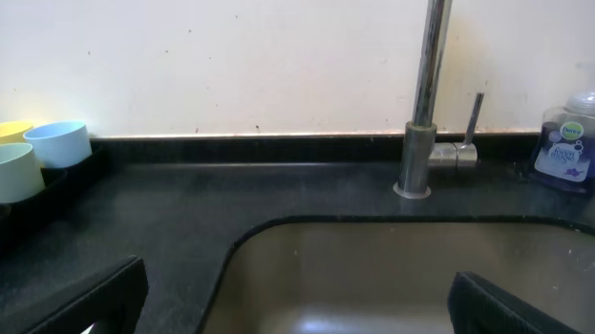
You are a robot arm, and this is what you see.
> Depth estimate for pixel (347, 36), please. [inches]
Maybe 17.1 inches.
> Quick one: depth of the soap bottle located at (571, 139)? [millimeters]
I'd say 391 millimeters.
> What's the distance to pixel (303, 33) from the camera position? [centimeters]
The depth is 43.7 centimeters.
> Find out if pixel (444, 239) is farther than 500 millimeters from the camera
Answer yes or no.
No
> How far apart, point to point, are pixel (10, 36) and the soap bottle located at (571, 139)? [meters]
~0.787 meters
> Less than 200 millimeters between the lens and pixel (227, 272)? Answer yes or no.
No
